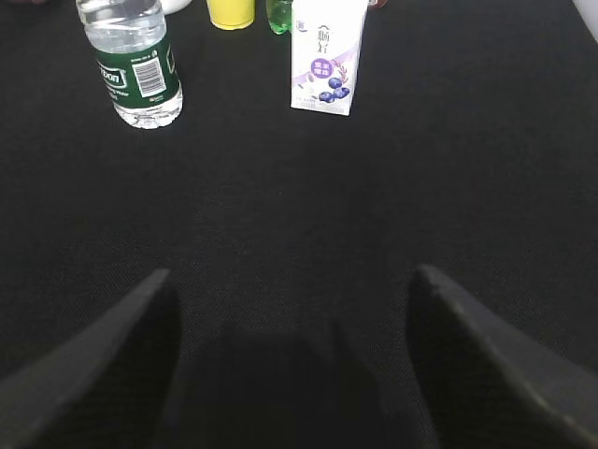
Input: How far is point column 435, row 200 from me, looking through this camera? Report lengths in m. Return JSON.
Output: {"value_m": 0.333}
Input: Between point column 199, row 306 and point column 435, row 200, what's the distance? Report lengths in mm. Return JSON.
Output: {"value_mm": 180}
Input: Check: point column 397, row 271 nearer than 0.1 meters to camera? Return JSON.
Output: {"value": false}
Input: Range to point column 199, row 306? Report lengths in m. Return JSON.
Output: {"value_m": 0.284}
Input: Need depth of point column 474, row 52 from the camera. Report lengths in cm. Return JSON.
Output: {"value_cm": 44.0}
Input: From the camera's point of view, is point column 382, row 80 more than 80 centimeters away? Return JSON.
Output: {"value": false}
